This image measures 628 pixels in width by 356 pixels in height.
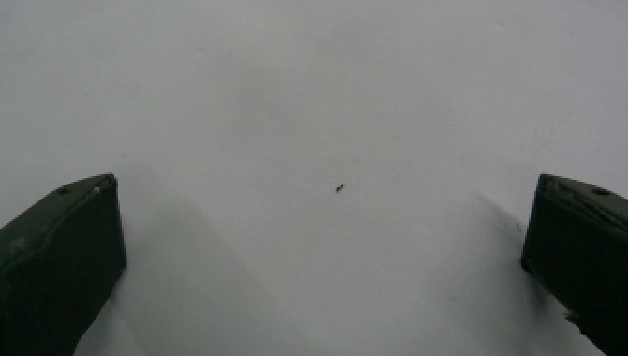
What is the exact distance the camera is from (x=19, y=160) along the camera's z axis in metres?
0.103

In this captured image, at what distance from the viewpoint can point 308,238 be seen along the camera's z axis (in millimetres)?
99

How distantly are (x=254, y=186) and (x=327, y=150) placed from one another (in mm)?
22

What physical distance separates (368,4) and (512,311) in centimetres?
9.8

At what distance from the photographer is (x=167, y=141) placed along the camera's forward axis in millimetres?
108

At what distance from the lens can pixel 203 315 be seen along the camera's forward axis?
0.090 metres

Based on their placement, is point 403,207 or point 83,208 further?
point 403,207

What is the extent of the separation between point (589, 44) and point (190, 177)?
0.127m

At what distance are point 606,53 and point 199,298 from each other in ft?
0.450

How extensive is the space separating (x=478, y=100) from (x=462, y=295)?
56mm

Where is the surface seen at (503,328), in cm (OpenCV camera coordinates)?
(4.1, 3.3, 9.3)

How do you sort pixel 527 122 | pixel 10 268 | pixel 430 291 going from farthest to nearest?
pixel 527 122 → pixel 430 291 → pixel 10 268

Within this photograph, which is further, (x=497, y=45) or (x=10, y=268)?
(x=497, y=45)

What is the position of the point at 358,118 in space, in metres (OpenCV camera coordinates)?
(0.012, -0.016, 0.114)

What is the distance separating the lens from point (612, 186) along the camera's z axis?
11.0cm

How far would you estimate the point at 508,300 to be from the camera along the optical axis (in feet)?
0.315

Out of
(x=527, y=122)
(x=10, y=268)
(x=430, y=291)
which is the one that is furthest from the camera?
(x=527, y=122)

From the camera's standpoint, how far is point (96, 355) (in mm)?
86

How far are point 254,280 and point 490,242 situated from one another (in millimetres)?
57

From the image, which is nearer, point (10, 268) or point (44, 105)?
point (10, 268)

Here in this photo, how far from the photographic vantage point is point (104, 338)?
0.285 ft

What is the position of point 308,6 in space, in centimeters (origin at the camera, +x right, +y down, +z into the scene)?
(-0.2, -5.6, 13.0)

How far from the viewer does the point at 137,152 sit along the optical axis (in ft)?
0.347
